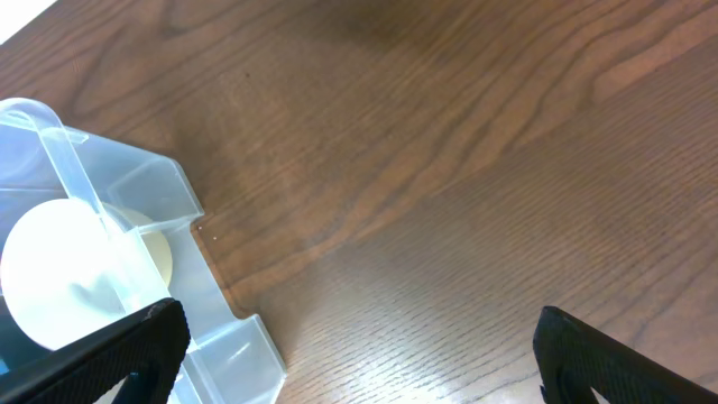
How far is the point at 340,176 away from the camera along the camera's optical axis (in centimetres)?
31.5

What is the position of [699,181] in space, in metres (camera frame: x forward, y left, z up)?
(0.271, -0.258, 0.014)

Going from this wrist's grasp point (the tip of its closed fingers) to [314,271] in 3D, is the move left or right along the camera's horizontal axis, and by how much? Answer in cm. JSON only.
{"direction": "left", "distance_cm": 3.6}

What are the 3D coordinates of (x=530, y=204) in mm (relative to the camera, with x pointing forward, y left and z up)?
(291, -140, -3)

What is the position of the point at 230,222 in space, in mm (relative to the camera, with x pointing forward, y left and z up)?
(333, 115, -20)

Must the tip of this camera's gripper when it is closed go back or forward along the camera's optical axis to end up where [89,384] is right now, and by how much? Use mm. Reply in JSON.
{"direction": "back", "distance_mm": 31}

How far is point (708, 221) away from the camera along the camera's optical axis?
0.887 ft

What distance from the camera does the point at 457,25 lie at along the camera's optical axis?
0.297m

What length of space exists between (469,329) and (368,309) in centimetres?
8.5

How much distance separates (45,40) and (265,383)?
39.9 cm

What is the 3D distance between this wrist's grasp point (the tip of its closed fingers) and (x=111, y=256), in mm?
179

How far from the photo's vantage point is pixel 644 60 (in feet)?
0.901

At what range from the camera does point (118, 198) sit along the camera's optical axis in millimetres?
340

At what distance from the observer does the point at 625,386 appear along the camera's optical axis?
0.064 m

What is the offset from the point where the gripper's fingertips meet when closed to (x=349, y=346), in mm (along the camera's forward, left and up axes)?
(223, 5, -92)

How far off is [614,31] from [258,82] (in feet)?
0.956

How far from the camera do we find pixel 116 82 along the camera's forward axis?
1.145ft

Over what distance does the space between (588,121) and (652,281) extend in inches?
5.20

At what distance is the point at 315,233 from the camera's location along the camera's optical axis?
32.0 centimetres

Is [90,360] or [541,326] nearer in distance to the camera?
[90,360]

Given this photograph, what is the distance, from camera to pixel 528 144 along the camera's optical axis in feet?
0.951

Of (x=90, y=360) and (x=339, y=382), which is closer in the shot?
(x=90, y=360)

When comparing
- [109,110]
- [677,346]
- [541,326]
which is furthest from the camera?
[109,110]

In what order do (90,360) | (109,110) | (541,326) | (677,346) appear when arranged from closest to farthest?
(90,360) < (541,326) < (677,346) < (109,110)

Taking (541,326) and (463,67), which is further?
(463,67)

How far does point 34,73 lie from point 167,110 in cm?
15.5

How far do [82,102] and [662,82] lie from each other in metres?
0.509
